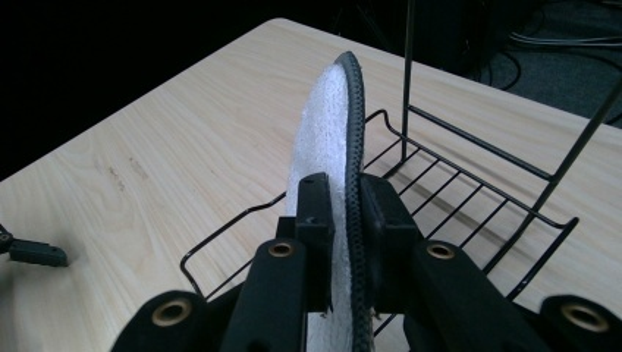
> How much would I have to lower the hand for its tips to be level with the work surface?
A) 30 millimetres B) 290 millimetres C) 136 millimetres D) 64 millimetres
C) 136 millimetres
